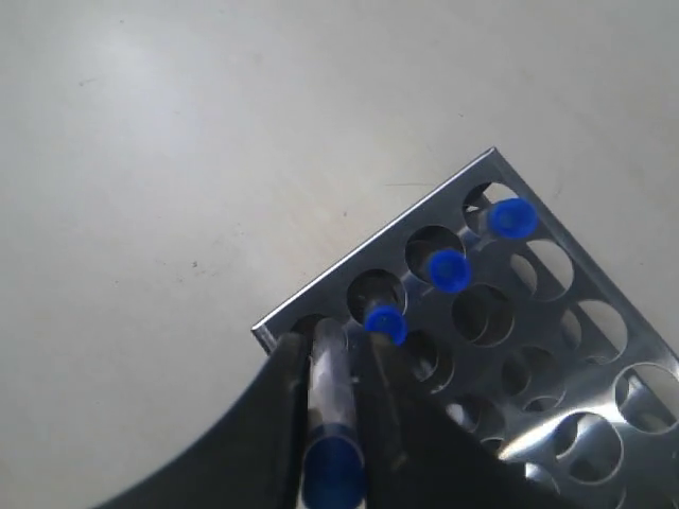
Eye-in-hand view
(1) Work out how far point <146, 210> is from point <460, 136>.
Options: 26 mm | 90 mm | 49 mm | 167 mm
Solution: 167 mm
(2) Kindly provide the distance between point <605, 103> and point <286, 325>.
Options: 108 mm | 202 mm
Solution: 202 mm
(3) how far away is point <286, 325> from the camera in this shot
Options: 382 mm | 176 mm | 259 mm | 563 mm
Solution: 176 mm
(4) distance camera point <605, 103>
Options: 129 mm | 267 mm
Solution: 267 mm
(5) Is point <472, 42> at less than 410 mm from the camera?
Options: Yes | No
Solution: Yes
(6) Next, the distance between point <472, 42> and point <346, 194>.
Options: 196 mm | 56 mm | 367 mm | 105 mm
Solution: 105 mm
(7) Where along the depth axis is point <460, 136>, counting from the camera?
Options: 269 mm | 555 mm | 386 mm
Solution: 269 mm
